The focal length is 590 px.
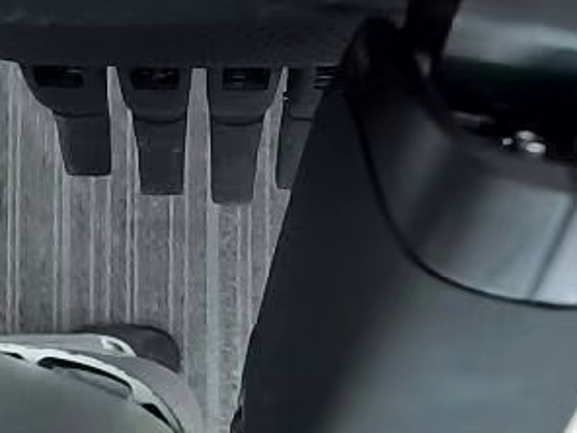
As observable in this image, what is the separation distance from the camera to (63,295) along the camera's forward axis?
53.9 centimetres

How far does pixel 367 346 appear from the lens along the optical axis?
0.205ft

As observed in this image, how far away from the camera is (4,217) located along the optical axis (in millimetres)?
517

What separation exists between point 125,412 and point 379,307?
0.058m

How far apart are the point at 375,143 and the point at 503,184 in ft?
0.038

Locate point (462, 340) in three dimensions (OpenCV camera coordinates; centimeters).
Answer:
(1.7, 1.2, 6.0)

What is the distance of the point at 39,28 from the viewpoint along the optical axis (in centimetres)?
7.6

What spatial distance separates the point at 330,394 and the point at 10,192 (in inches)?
20.44

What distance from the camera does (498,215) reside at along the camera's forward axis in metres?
0.052

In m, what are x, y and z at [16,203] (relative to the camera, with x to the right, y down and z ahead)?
(-0.248, -0.011, 0.519)

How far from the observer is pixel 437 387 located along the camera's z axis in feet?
0.210

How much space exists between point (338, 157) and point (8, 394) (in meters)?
0.060

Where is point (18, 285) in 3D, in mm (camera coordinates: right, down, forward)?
(-248, 64, 526)

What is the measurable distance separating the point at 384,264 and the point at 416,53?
21 millimetres

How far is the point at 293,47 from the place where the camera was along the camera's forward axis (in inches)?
2.88

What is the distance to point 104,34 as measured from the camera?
0.076m

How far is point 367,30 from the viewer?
0.202 ft

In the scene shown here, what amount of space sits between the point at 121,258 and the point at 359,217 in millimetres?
522
